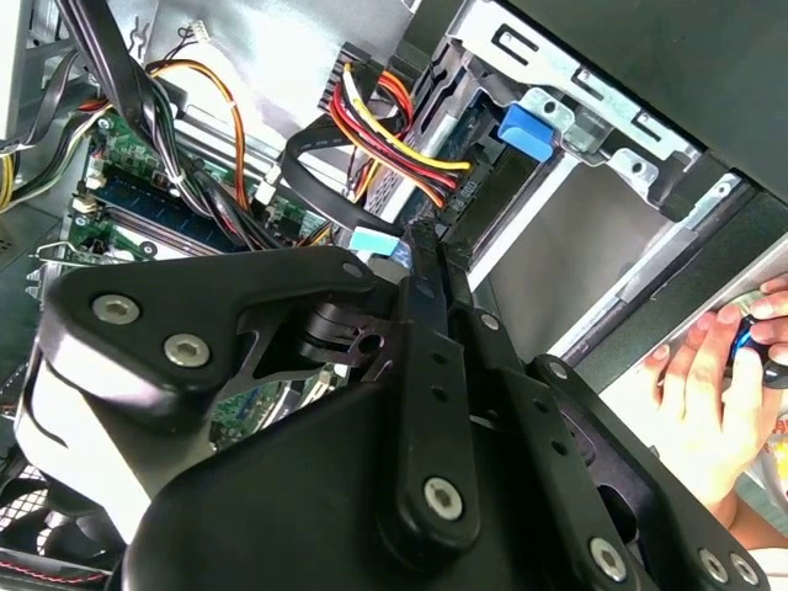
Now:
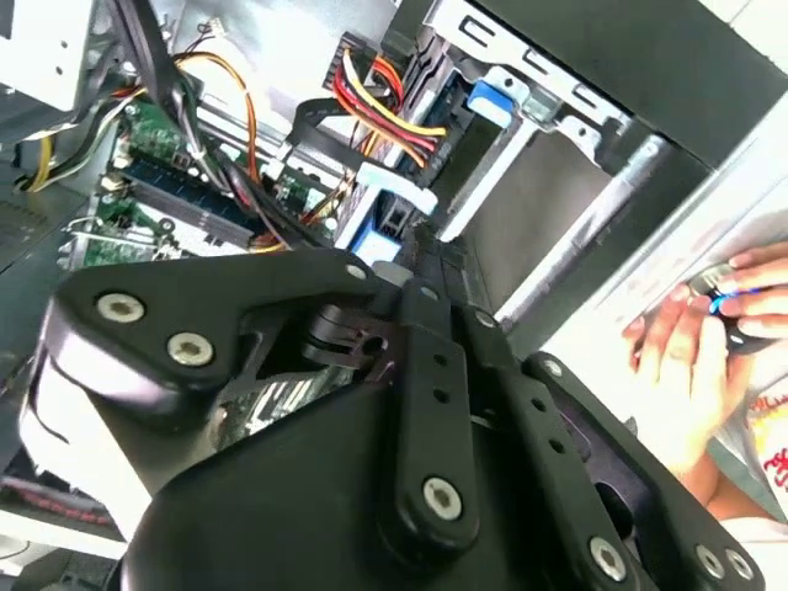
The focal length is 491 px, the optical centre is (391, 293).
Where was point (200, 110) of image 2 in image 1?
[182, 123]
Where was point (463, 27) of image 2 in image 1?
[497, 40]
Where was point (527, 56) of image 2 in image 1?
[578, 76]
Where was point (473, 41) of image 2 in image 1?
[509, 57]
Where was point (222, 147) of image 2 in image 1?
[206, 166]
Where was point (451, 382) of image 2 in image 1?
on the gripper
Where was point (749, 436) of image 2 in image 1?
[769, 460]
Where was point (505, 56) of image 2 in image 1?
[549, 75]
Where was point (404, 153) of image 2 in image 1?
[417, 188]
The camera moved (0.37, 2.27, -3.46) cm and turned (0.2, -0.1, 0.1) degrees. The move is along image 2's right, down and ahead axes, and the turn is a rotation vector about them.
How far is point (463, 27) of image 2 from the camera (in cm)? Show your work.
Match in image 1: (497, 40)
Lens distortion: small
With the camera's turn undone = (497, 40) rotated by (-0.2, 0.1, -0.1) degrees = (497, 42)
Shift in x = 497 - 463 = 34 px
Pixels from centre = 497 - 391 = 106 px
Depth = (focal length * move right - pixels from centre * move ahead) / shift = (491 * 0.37 - 106 * (-3.46)) / 34 = (181.67 - (-366.76)) / 34 = 548.43 / 34 = 16.1 cm
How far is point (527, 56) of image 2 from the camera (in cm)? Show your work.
Match in image 1: (578, 76)
Lens distortion: small
With the camera's turn undone = (578, 76) rotated by (-0.2, 0.1, -0.1) degrees = (578, 78)
Shift in x = 578 - 527 = 51 px
Pixels from centre = 578 - 391 = 187 px
Depth = (focal length * move right - pixels from centre * move ahead) / shift = (491 * 0.37 - 187 * (-3.46)) / 51 = (181.67 - (-647.02)) / 51 = 828.69 / 51 = 16.2 cm
